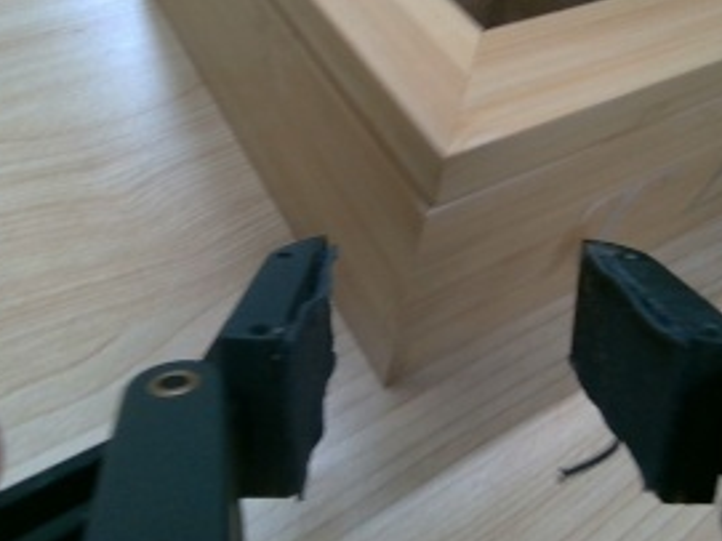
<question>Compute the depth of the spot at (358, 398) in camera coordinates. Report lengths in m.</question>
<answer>Roughly 0.154 metres</answer>
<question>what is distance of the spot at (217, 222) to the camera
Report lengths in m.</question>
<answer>Roughly 0.184 metres</answer>
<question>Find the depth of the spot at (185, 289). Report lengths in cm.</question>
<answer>Roughly 16.9 centimetres</answer>
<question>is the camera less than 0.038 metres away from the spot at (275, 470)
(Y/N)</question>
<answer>N</answer>
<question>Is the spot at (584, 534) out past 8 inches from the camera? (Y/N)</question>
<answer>N</answer>
